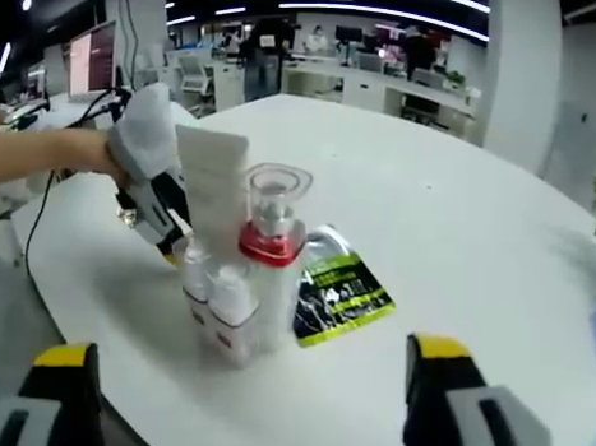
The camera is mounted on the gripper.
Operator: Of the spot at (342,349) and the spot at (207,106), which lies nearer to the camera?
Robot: the spot at (342,349)
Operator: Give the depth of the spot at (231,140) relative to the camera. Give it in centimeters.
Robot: 14.3 cm
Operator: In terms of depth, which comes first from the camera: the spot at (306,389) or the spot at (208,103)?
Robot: the spot at (306,389)
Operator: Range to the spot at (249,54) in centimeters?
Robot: 215.9 cm
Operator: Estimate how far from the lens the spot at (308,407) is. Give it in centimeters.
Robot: 18.7 cm
